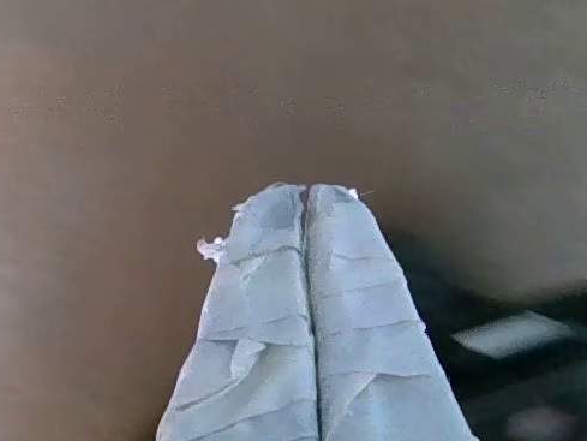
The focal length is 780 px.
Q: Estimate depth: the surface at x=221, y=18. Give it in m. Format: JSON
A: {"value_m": 0.584}
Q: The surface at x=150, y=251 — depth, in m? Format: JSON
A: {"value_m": 0.625}
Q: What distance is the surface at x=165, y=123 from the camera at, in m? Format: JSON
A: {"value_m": 0.591}
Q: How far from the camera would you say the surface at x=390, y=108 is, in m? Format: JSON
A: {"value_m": 0.685}
